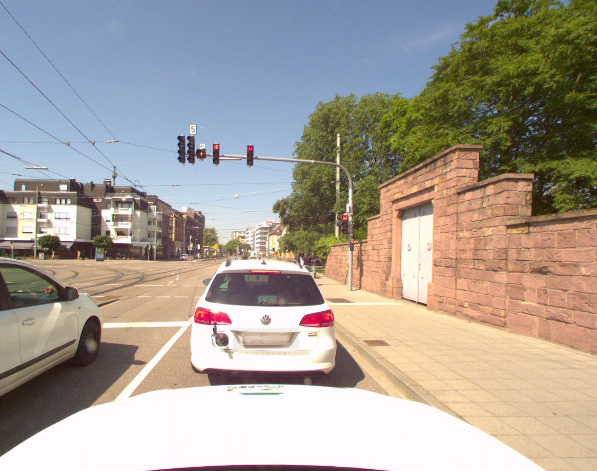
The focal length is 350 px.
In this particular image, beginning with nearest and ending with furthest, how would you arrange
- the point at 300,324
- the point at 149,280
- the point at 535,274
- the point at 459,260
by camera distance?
the point at 300,324 → the point at 535,274 → the point at 459,260 → the point at 149,280

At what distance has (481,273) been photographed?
24.9 feet

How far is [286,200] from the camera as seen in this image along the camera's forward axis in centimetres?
2617

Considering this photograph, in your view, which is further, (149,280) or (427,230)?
(149,280)

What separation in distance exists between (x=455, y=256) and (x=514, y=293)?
183 cm

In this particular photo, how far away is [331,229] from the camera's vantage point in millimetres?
42109

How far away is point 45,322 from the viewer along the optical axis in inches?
134

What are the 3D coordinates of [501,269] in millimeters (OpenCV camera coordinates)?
(3673, 636, 7038)

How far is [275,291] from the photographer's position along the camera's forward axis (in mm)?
3875

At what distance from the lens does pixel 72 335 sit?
391cm

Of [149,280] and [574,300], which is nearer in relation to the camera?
[574,300]

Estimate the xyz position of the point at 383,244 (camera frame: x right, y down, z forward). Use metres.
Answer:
(2.86, 0.33, 12.88)

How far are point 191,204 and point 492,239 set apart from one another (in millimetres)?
23217

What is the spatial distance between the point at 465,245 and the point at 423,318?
1.80m

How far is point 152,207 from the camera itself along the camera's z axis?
7262cm

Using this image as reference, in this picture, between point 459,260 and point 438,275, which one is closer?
point 459,260

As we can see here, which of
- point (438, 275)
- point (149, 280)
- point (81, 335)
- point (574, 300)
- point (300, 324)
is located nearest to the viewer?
point (300, 324)

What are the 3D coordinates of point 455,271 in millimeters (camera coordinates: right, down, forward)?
(3468, 827, 8456)

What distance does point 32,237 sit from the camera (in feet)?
191

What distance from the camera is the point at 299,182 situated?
25.3 metres

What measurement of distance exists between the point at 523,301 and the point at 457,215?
8.28ft

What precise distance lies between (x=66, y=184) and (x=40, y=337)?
74.1 m

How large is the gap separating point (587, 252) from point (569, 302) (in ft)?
2.49
